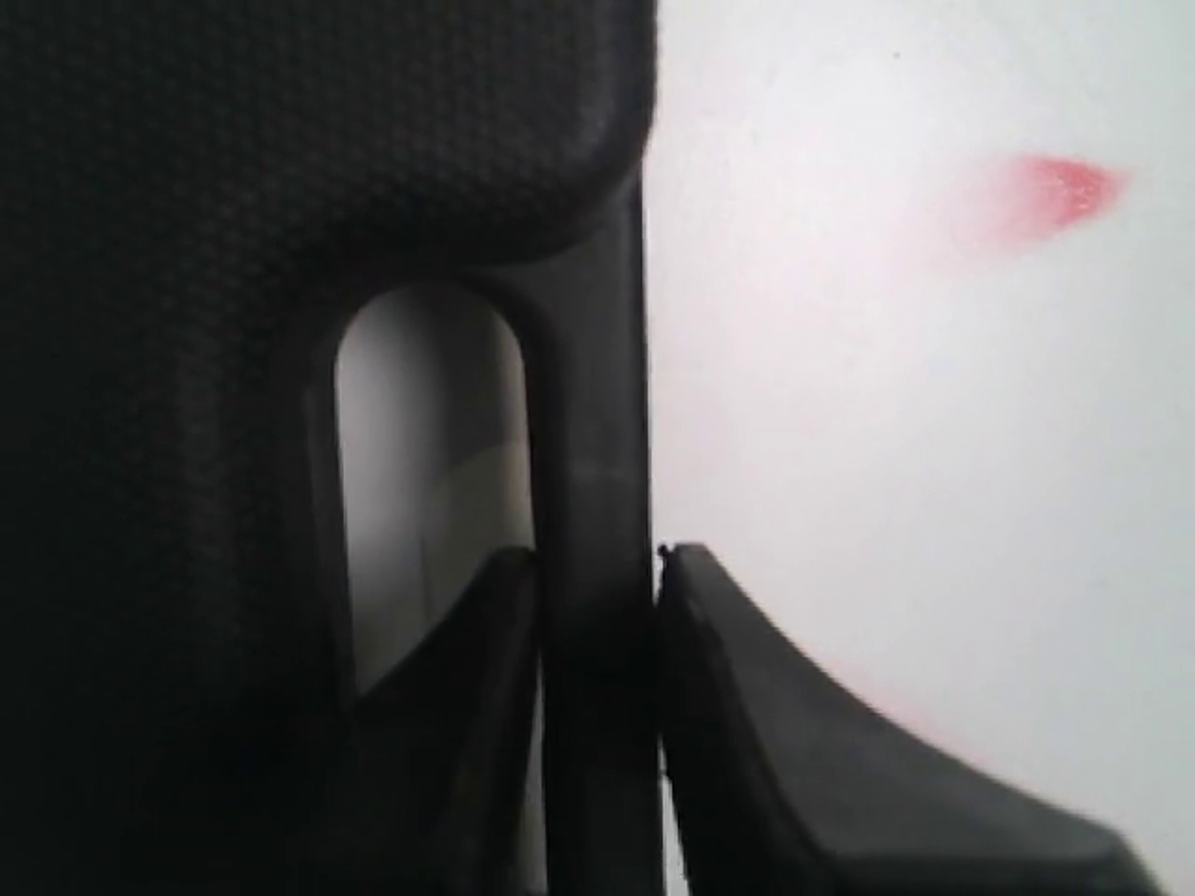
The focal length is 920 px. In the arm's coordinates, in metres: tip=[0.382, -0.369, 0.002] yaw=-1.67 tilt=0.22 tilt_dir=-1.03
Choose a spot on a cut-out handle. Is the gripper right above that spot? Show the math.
Cut-out handle: pixel (589, 413)
Where the gripper would land: (607, 651)
Error right in the picture ≈ -0.005 m
Error up in the picture ≈ 0.036 m
Picture right, in the arm's axes = (cos(yaw), sin(yaw)) = (cos(-1.67), sin(-1.67)) = (-0.099, -0.995)
Picture up, in the arm's axes = (-sin(yaw), cos(yaw)) = (0.995, -0.099)
Move = error right · picture right + error up · picture up = -0.005 · (-0.099, -0.995) + 0.036 · (0.995, -0.099) = (0.036, 0.001) m
Goal = tip + move = (0.382, -0.369) + (0.036, 0.001) = (0.418, -0.368) m
Length of the move = √(0.036² + 0.001²) = 0.036 m
Lined up (within 0.02 m)? 0.036 ≥ 0.02, so no
